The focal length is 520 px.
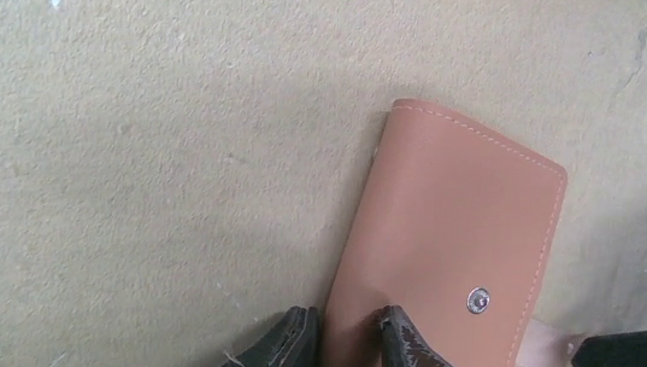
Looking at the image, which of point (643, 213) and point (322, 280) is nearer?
point (322, 280)

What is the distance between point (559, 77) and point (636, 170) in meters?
0.066

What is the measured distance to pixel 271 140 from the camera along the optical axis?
0.479 feet

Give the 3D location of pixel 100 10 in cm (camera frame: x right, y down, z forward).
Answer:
(-5.1, -3.9, 12.7)

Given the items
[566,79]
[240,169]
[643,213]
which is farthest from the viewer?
[643,213]

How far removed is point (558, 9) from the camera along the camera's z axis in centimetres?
19.4

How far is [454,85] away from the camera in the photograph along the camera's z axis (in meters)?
0.173

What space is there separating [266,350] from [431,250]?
0.065 metres

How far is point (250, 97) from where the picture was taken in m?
0.143

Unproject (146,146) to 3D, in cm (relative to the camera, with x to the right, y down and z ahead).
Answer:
(-4.3, -0.9, 13.2)

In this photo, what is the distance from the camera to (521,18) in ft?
0.610

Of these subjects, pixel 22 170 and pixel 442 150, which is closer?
pixel 22 170

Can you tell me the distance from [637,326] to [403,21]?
0.184m

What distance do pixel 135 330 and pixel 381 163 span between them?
7.9 cm

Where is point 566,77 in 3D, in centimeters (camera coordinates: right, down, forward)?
(9.5, -4.1, 19.8)

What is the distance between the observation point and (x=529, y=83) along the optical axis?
0.620 ft

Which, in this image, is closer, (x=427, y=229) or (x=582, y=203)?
(x=427, y=229)

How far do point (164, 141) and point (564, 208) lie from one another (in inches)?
6.03

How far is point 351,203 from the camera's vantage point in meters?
0.157

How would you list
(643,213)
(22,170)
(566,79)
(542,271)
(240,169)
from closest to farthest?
(22,170)
(240,169)
(542,271)
(566,79)
(643,213)

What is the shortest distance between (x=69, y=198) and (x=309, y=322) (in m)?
0.063

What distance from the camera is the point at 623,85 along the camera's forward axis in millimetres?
214

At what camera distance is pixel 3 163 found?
119mm
